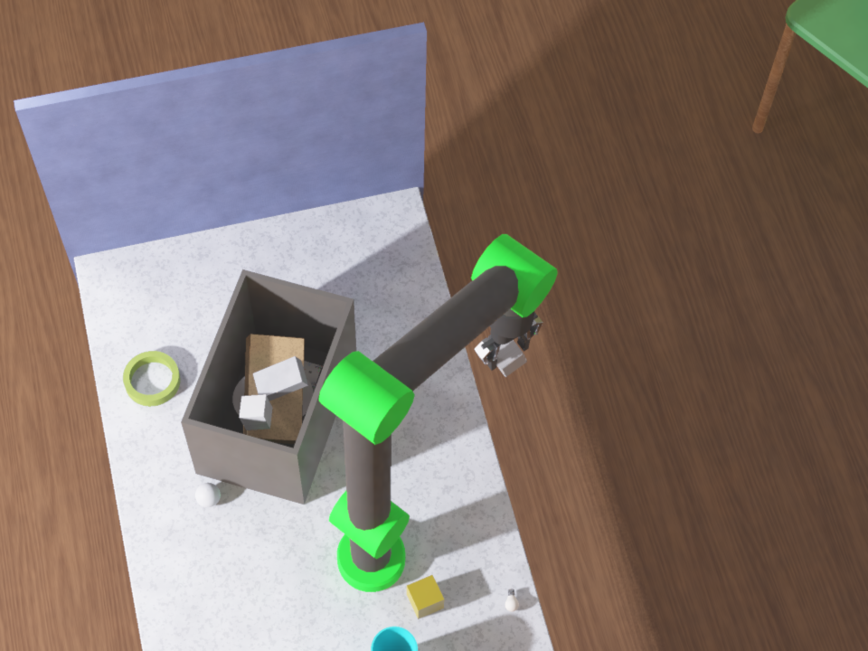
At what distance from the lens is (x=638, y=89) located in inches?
168.71

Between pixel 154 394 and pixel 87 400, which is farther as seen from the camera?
pixel 87 400

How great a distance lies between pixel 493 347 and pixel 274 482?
460 millimetres

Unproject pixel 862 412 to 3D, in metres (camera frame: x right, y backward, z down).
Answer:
(1.002, -3.866, 0.204)

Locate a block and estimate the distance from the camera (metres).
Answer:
[256, 412], 2.729 metres

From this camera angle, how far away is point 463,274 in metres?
4.02

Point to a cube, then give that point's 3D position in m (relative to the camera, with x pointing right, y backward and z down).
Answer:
(510,358), at (0.126, -2.720, 0.054)

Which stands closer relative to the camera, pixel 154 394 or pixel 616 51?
pixel 154 394

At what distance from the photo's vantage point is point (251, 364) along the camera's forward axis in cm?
280.6

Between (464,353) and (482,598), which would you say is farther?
(464,353)

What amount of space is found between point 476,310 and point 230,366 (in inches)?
26.01

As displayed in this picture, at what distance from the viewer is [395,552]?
2.79 metres

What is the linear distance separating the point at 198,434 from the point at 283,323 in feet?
1.03

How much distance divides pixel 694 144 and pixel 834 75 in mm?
441

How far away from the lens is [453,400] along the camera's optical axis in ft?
9.72

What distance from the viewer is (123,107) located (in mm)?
2725

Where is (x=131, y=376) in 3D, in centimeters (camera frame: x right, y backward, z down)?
(-54.3, -296.7, 9.2)

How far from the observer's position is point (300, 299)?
2.84m

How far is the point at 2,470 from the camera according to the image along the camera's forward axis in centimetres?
376.2
